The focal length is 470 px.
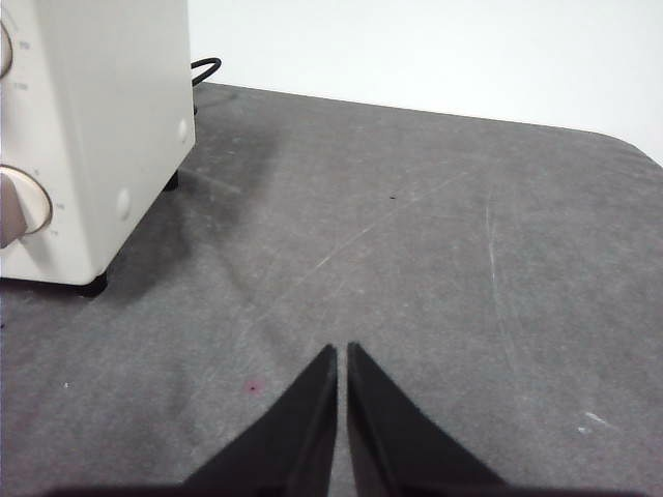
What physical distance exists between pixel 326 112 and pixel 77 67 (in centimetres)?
44.9

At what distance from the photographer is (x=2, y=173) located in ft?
0.716

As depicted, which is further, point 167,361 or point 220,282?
point 220,282

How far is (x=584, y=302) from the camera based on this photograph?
0.348m

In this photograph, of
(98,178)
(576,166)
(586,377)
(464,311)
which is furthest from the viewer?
(576,166)

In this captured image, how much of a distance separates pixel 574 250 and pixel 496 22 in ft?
1.194

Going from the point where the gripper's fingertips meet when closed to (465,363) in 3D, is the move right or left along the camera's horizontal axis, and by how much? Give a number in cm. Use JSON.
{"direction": "right", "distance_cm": 7.5}

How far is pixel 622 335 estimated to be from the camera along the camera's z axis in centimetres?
32.1

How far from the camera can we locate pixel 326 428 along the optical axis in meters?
0.097

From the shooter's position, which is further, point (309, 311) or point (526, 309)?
point (526, 309)

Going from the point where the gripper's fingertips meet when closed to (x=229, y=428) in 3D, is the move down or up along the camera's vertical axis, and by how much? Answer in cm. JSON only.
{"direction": "down", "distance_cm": 5.8}

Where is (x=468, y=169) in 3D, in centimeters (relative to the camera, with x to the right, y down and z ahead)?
(14.7, -8.9, 53.2)

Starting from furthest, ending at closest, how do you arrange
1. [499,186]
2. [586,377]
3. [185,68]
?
[499,186] → [185,68] → [586,377]

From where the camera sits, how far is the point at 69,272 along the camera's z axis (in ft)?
0.833

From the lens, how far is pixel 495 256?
386mm

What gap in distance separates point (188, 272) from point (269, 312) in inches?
2.65

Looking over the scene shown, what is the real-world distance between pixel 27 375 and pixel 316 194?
0.269 meters

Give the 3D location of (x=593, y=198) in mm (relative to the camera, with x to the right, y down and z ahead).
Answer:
(274, -53, 508)

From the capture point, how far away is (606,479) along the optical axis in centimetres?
22.9

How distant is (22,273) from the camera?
0.253m

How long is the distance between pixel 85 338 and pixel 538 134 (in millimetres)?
631

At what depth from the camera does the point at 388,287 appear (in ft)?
1.097

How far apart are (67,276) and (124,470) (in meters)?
0.110

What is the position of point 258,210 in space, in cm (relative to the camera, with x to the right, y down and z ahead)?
(-7.0, -3.1, 40.1)

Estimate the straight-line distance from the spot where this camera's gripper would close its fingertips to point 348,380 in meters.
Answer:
0.016

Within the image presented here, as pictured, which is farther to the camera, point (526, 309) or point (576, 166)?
point (576, 166)

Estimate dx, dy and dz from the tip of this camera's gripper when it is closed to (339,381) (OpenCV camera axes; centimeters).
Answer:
(-0.1, 4.4, 13.4)
